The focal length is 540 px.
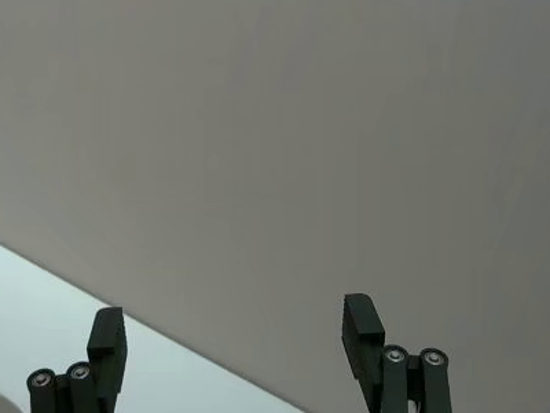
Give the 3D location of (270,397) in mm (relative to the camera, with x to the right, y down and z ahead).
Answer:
(-5, 144, 425)

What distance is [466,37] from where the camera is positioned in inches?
11.30

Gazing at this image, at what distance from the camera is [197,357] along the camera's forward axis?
1.437 feet

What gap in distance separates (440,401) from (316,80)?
225 millimetres

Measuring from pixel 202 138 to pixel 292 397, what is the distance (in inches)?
8.27

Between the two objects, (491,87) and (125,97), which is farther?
(125,97)

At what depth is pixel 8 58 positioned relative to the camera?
16.31 inches

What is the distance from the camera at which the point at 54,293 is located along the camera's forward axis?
454mm

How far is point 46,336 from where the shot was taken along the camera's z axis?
1.377 ft

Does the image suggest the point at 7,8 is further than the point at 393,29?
Yes

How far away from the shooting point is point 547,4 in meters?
0.268

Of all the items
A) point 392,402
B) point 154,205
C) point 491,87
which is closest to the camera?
point 392,402

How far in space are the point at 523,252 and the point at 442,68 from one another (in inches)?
4.48

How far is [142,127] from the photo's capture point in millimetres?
388

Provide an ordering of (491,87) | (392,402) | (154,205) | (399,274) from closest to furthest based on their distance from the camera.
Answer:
(392,402) → (491,87) → (399,274) → (154,205)

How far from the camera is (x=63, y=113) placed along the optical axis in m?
0.413

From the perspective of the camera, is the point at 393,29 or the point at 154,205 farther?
the point at 154,205

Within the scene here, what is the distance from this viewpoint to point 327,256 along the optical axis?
1.216ft

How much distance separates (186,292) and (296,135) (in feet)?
0.545

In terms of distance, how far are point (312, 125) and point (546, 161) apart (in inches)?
5.07

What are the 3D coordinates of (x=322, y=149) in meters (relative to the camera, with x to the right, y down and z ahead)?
(0.029, -0.036, 0.342)

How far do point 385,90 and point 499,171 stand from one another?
76 mm

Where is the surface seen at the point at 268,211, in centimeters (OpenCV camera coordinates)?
(-0.5, 0.3, 37.4)
